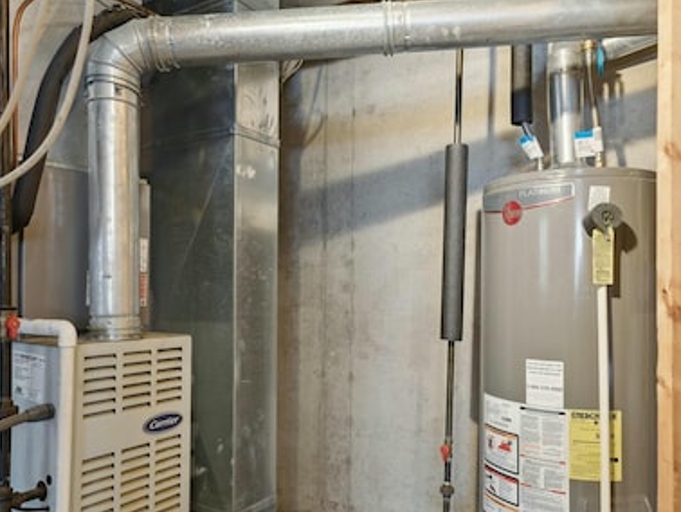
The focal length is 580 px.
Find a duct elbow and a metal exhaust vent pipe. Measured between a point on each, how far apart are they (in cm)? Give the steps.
Duct elbow: pixel (130, 54), depth ≈ 145.9 cm
Metal exhaust vent pipe: pixel (292, 42), depth ≈ 149.0 cm
Difference across the image ≈ 40.3 cm
Depth difference = 149.0 - 145.9 = 3.1 cm
Straight-line distance = sqrt(difference across the image^2 + depth difference^2) = sqrt(40.3^2 + 3.1^2) = 40.4 cm
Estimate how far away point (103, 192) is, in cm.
139.6
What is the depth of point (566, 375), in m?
1.462
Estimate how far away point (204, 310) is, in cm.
173.4
